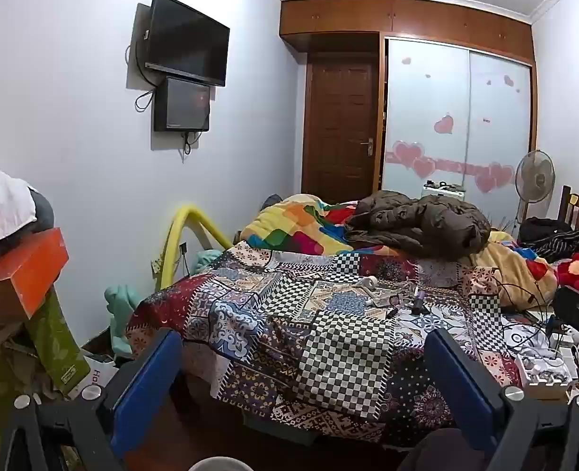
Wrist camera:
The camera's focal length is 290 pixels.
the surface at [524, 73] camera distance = 1.7 meters
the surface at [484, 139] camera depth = 2.1 meters
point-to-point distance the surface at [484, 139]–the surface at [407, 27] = 1.2 meters
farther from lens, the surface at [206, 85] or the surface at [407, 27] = the surface at [407, 27]
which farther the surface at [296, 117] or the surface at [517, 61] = the surface at [296, 117]
